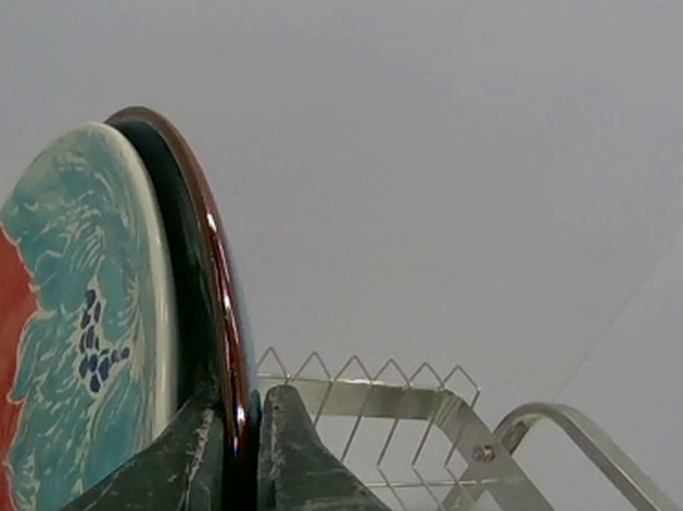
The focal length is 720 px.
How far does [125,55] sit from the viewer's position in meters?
0.403

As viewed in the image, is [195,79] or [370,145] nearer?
[195,79]

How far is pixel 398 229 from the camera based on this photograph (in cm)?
58.8

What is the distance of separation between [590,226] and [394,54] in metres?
0.318

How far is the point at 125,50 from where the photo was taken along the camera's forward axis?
401 mm

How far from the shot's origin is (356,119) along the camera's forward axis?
0.513 m

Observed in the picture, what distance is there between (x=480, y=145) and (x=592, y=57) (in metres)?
0.114

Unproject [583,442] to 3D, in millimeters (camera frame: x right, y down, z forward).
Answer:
(138, 107, 417)

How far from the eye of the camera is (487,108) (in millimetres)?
573

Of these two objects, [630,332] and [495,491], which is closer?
[495,491]

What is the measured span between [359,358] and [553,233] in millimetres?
220

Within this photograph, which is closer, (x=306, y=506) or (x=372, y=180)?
(x=306, y=506)

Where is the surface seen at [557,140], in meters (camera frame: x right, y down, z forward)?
(0.181, -0.096, 0.633)

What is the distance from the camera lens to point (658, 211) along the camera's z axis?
2.512 feet

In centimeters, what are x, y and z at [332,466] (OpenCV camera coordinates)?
(-0.1, 2.8, 9.5)

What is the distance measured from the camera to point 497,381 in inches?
31.05

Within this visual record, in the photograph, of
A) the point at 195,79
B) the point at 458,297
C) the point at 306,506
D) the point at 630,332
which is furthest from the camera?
the point at 630,332

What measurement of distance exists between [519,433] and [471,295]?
232mm

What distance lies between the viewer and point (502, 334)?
2.444 feet

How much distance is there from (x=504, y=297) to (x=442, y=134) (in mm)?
216

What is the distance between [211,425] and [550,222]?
615 mm

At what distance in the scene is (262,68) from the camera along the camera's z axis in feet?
1.493

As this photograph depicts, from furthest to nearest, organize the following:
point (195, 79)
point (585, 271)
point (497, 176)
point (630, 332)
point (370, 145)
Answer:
point (630, 332) → point (585, 271) → point (497, 176) → point (370, 145) → point (195, 79)
